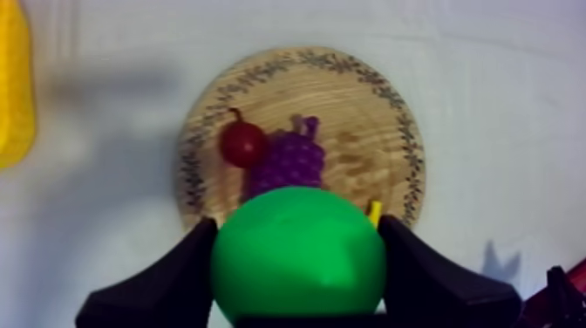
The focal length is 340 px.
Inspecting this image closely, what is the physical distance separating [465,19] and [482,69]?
0.092 m

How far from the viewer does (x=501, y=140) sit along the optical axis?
514mm

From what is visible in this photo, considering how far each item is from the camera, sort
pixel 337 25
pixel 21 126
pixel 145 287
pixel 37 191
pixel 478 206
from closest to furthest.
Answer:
pixel 145 287 → pixel 21 126 → pixel 37 191 → pixel 337 25 → pixel 478 206

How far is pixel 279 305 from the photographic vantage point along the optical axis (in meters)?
0.107

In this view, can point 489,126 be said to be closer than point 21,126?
No

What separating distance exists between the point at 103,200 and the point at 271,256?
0.334m

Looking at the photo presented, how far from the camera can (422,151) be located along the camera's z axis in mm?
459

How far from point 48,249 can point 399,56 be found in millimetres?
549

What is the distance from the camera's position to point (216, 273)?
11.9 cm

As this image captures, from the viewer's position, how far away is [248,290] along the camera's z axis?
11.0cm

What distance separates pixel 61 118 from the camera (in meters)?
0.341

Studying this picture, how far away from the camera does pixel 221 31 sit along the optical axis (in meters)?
0.387

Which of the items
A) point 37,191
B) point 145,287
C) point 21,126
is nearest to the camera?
point 145,287

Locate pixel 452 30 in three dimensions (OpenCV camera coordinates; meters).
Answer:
(0.264, -0.224, 0.481)

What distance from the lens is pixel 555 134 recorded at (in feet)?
1.855

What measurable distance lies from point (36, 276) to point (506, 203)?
0.757 m

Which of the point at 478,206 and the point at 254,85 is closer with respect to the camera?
the point at 254,85

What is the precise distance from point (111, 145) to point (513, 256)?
699 millimetres

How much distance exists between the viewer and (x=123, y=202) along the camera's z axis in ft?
1.206

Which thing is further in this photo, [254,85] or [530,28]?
[530,28]

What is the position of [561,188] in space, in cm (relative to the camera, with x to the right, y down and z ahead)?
(60.0, 5.0, 57.4)

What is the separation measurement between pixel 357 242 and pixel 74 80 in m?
0.391

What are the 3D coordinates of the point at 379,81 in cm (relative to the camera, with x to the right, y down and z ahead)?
(11.7, -11.4, 43.2)
